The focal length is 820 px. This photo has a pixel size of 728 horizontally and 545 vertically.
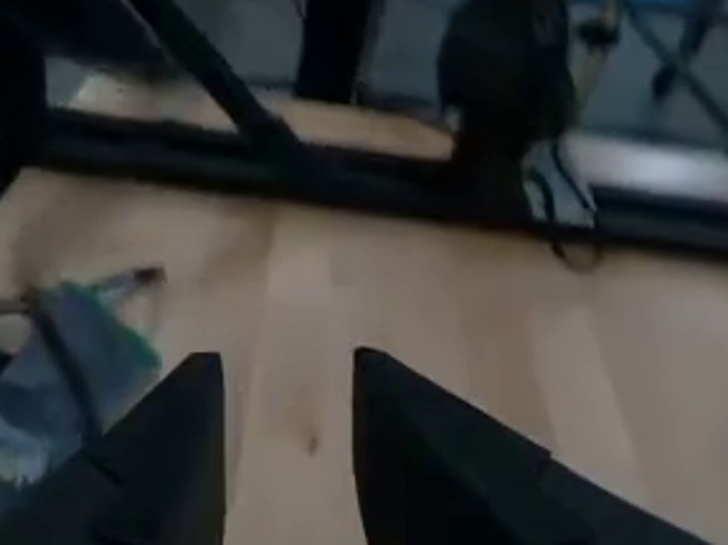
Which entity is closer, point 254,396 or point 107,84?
point 254,396

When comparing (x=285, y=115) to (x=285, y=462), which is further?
(x=285, y=115)

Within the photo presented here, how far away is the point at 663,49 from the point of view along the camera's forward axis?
3.328 metres

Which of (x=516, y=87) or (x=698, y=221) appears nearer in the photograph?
(x=516, y=87)

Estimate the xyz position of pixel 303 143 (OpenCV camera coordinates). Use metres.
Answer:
(-0.049, -0.100, 0.636)

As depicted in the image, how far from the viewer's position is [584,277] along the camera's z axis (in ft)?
2.032

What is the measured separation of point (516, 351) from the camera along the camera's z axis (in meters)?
0.539

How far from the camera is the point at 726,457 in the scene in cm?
49.8

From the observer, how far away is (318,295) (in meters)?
0.546

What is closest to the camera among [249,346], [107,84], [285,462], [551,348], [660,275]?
[285,462]

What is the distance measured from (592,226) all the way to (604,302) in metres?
0.068

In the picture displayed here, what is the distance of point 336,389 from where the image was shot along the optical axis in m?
0.479

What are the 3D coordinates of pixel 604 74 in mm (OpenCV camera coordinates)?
(871, -737, 3237)

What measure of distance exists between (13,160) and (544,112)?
394mm

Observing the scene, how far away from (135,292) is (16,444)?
16.4cm

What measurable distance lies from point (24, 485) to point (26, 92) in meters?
0.346

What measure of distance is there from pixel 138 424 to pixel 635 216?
25.29 inches

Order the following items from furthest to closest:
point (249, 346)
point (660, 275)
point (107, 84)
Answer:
1. point (107, 84)
2. point (660, 275)
3. point (249, 346)

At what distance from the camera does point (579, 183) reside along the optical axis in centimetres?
67.1

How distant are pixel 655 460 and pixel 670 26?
10.512ft

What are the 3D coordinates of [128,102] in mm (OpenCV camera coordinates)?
(-212, -153, 711)

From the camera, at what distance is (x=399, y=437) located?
0.085m

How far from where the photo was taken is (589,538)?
0.064m
